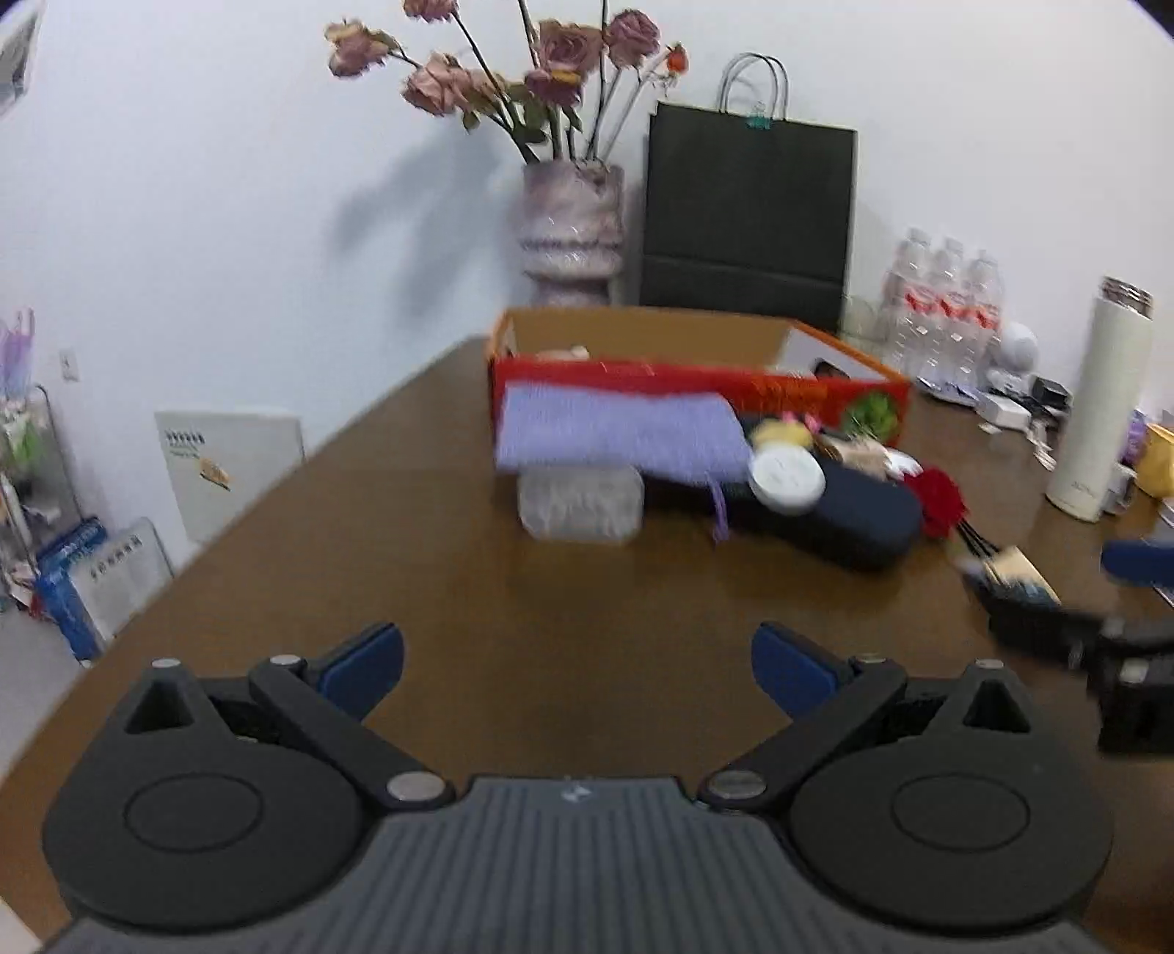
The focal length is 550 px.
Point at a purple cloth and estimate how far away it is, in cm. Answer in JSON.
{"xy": [617, 434], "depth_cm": 30.5}
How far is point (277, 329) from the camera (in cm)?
82.8
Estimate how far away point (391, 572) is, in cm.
26.2
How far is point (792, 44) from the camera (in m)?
0.525
